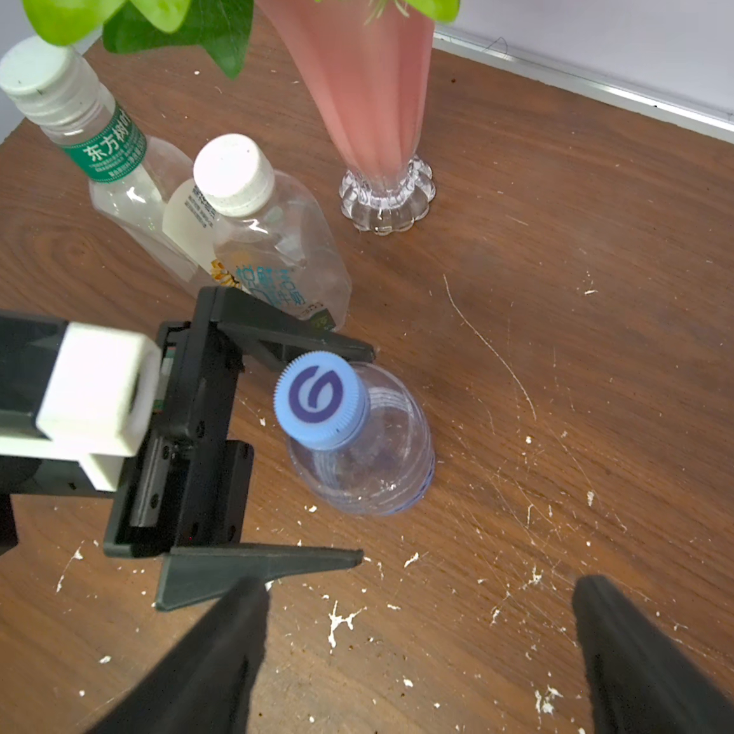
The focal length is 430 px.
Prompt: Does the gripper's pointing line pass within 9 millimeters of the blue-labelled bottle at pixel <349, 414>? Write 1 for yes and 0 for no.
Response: 0

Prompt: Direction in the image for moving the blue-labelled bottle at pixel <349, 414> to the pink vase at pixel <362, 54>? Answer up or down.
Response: up

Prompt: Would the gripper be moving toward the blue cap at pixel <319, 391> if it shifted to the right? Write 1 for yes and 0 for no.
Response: 0

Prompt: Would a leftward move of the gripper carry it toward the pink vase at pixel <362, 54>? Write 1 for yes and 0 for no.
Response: 1

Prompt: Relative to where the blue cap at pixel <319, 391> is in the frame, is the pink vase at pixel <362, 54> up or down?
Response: up

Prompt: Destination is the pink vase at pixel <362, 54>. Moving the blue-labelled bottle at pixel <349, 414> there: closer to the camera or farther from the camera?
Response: farther

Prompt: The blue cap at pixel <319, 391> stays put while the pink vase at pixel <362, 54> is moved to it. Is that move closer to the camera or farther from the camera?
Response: closer

